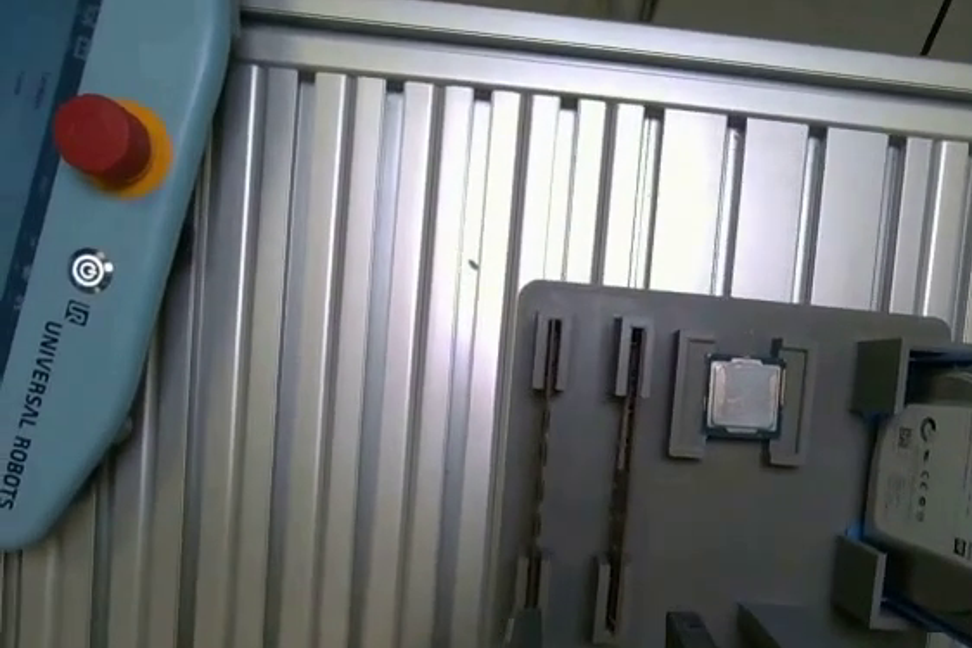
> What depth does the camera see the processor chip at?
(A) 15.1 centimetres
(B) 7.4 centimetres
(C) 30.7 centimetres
C
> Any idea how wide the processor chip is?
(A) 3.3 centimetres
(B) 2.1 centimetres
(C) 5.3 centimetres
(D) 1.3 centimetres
A
